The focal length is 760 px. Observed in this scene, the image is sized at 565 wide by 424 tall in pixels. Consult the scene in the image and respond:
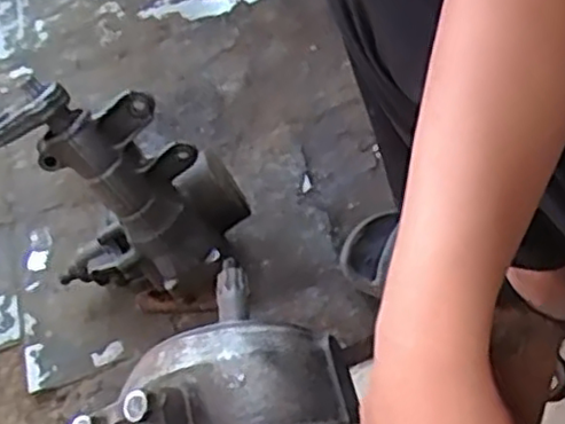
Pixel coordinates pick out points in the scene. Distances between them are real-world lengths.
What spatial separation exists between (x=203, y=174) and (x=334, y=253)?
0.186m

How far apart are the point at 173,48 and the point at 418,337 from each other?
94.0 centimetres

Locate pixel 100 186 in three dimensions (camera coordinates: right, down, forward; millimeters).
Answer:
(-186, -26, 842)

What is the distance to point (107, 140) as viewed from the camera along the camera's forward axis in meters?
0.855

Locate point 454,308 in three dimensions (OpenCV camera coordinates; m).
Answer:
(0.082, 0.046, 0.354)

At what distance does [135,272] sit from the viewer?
926 millimetres

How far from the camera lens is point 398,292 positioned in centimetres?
37.9

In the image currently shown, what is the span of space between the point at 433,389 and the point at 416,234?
78 millimetres

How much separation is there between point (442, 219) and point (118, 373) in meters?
0.643

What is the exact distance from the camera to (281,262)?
967 mm

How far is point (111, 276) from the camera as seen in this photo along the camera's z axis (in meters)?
0.959

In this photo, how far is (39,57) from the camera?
125.5cm

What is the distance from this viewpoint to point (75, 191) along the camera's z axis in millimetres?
1094

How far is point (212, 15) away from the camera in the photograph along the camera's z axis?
1240mm

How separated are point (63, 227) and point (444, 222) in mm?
796

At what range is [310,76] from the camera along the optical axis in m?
1.133

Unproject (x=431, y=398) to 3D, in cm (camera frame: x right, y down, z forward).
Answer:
(7.2, 9.0, 35.8)

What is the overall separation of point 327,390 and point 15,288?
2.052 ft
